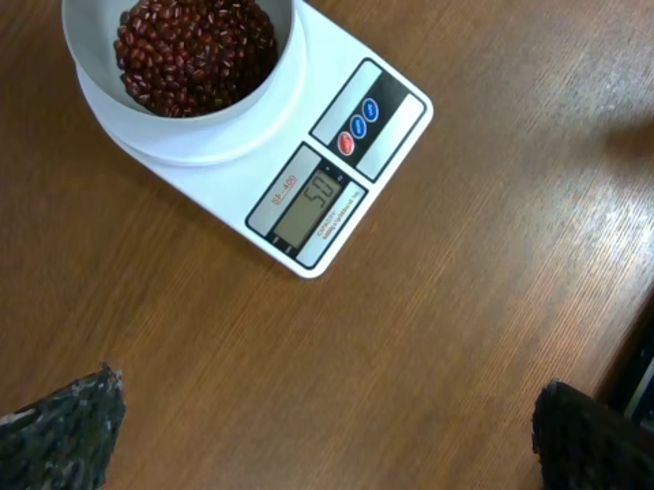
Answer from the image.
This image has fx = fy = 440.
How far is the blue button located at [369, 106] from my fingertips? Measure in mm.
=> 246
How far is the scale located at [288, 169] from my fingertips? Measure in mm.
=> 219
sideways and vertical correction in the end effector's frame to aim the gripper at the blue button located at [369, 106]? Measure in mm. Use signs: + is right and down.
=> 23, -24
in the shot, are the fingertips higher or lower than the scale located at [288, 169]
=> lower
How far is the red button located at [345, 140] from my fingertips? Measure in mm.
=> 231
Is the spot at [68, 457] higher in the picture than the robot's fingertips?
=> no
